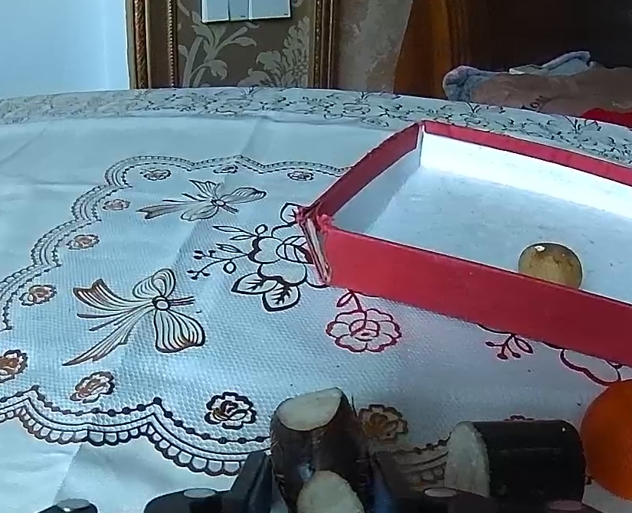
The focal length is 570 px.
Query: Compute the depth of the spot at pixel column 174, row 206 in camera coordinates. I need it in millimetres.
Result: approximately 343mm
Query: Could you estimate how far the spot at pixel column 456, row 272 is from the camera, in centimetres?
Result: approximately 23.1cm
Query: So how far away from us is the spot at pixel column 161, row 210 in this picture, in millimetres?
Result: approximately 340mm
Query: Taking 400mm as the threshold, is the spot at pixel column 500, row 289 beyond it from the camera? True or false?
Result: false
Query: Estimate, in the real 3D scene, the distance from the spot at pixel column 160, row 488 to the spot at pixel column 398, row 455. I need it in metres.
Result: approximately 0.078m
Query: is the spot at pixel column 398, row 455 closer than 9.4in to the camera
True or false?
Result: true
